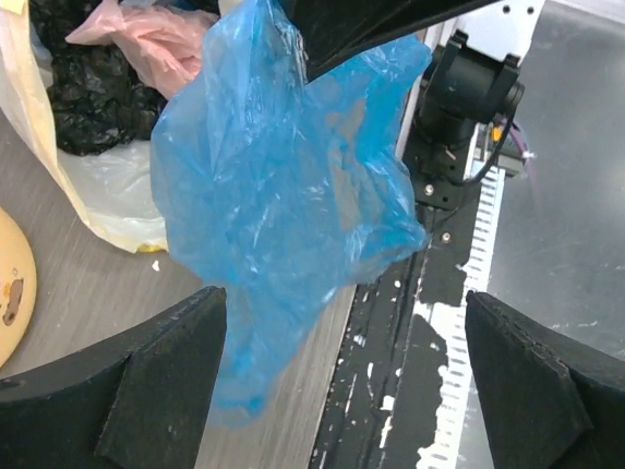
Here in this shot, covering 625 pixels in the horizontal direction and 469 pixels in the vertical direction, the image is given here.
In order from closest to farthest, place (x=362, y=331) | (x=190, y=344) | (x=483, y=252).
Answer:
(x=190, y=344) < (x=362, y=331) < (x=483, y=252)

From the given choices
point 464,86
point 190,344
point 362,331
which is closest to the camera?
point 190,344

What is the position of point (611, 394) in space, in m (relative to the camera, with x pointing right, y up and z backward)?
(0.042, -0.023, -0.062)

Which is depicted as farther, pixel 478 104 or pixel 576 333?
pixel 576 333

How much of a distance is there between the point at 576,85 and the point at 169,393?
0.632 metres

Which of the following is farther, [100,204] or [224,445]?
[100,204]

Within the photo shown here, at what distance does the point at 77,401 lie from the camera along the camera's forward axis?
7.1cm

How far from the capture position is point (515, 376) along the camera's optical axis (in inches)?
3.91

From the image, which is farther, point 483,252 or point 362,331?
point 483,252

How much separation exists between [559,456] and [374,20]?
116 millimetres

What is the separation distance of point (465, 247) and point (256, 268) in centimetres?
36.0

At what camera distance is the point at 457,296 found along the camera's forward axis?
0.467m

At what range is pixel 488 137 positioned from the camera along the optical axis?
535 mm

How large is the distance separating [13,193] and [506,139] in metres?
0.524

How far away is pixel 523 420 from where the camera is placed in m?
0.096

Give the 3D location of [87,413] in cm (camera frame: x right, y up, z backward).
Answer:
(-3.4, -2.7, -7.4)

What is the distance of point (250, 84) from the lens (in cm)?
13.0

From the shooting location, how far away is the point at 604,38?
0.598m

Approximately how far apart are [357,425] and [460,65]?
33.1 centimetres

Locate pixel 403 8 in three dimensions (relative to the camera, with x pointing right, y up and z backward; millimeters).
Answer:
(26, 64, -131)

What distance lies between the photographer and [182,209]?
0.628ft

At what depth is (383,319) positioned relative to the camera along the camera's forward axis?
458 millimetres

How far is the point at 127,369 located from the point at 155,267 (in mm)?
395
